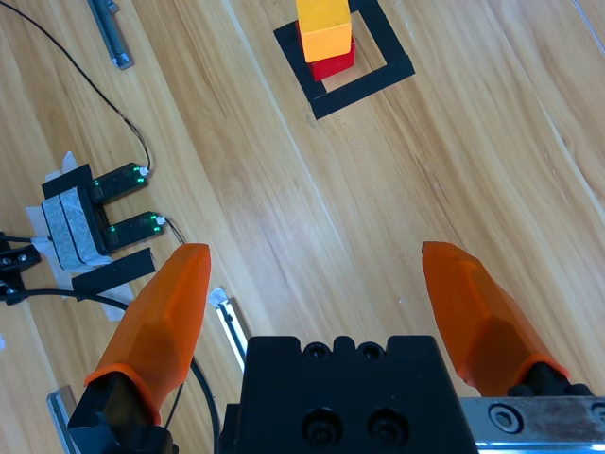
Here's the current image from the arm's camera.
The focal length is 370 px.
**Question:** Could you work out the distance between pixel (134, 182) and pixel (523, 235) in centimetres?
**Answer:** 36.3 cm

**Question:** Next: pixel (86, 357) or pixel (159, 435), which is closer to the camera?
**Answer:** pixel (159, 435)

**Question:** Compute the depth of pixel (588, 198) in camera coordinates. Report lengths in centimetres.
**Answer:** 32.2 cm

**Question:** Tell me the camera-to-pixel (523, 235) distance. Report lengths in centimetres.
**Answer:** 32.7 cm

